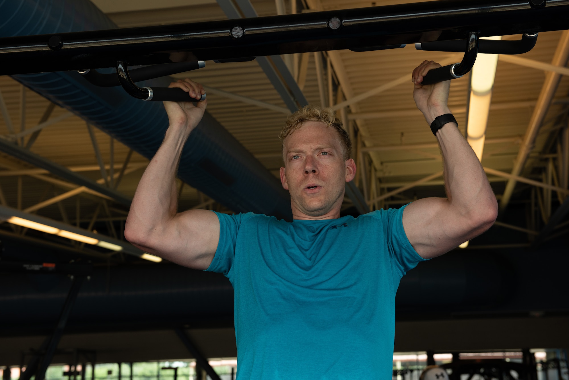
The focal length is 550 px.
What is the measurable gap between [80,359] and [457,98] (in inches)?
504

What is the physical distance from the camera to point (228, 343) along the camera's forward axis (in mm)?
14289

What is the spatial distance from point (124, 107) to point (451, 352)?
35.5 ft

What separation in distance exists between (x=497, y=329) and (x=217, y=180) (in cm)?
1015

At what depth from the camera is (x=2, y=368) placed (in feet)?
55.0

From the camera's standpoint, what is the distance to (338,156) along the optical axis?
1890 mm

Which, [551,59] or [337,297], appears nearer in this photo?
[337,297]

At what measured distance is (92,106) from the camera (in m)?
3.60

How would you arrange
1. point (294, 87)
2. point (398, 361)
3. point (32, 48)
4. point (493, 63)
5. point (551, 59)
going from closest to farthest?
point (32, 48) → point (493, 63) → point (294, 87) → point (551, 59) → point (398, 361)

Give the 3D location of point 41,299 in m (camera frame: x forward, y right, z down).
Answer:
(10.98, -4.87, 2.20)

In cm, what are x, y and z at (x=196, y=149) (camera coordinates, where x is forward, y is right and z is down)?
(464, -74, -35)

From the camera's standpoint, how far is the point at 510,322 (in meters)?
12.9

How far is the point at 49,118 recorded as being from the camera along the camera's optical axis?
6.90 metres

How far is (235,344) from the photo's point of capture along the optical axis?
1403 centimetres

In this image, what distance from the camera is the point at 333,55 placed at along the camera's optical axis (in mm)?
5996

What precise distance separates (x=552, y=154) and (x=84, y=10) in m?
7.93

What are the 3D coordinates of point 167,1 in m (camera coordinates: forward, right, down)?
(4.91, -1.05, -1.69)

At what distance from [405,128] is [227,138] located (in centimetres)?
377

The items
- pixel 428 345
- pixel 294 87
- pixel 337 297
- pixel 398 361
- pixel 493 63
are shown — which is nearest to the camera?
pixel 337 297

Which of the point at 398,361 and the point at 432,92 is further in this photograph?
the point at 398,361

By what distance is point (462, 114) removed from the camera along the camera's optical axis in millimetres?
7621

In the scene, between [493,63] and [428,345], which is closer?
[493,63]

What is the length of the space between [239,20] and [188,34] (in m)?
0.12
